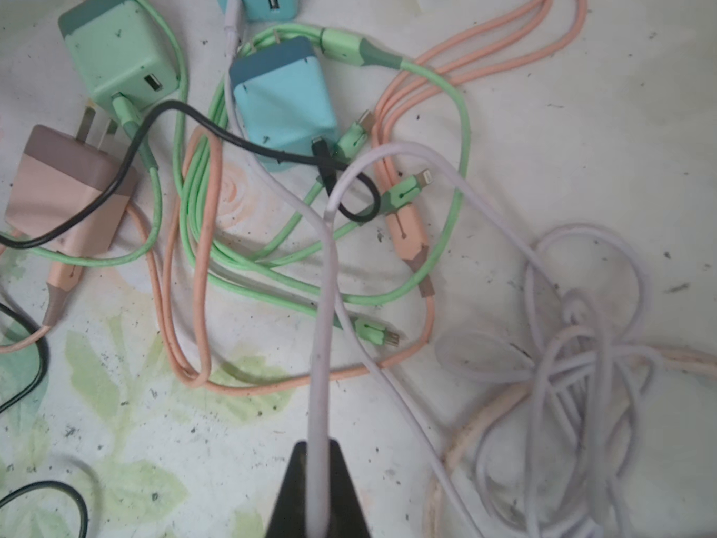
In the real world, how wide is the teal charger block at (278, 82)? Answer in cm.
4.0 cm

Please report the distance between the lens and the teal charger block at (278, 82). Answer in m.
0.157 m

